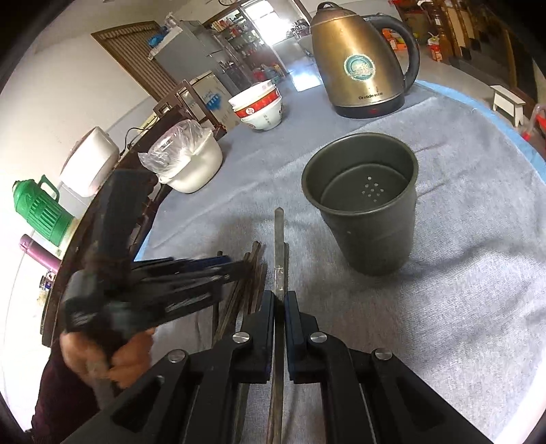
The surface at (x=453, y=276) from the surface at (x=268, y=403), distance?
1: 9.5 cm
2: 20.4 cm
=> 2
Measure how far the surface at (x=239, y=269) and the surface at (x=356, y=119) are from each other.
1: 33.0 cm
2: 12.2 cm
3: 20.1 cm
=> 1
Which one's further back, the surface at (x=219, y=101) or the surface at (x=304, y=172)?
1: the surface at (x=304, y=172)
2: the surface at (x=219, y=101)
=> 2
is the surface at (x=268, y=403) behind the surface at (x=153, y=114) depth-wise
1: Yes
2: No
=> 2
